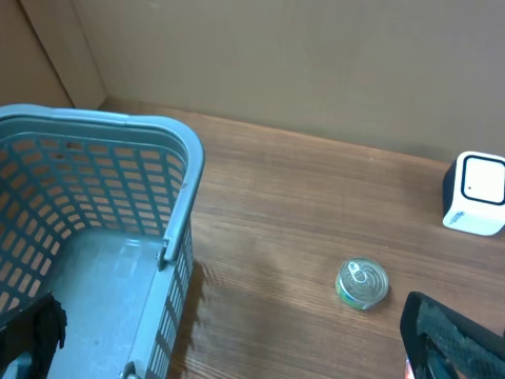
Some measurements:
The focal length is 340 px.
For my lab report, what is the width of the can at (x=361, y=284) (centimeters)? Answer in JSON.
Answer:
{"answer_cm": 7.5}
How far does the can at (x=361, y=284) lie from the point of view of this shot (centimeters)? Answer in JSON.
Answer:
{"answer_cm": 52.8}
